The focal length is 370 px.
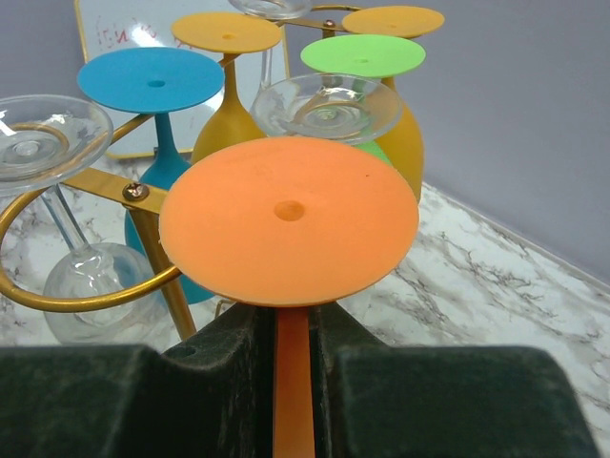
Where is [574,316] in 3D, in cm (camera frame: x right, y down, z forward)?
(37.6, 11.9, 52.1)

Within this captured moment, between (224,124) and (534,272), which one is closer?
(224,124)

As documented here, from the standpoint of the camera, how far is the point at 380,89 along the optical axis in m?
0.185

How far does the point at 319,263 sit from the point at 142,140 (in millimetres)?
665

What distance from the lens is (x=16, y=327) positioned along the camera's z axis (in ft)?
1.467

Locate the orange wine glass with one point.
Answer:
(289, 218)

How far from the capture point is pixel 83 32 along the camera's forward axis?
24.32 inches

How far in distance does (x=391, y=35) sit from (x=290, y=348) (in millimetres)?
237

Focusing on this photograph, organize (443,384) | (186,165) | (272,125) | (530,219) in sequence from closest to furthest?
(443,384)
(272,125)
(186,165)
(530,219)

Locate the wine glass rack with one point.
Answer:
[95, 183]

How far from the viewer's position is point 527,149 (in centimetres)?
55.9

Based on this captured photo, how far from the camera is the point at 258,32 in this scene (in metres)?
0.261

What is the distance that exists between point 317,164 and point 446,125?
58.1 centimetres

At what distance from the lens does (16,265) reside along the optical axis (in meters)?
0.511

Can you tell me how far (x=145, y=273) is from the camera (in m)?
0.230

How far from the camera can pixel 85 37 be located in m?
0.619

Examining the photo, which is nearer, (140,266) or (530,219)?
(140,266)

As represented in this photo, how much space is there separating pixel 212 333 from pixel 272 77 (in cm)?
69.3

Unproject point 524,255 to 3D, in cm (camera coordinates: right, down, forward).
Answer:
(34.9, 3.8, 59.6)
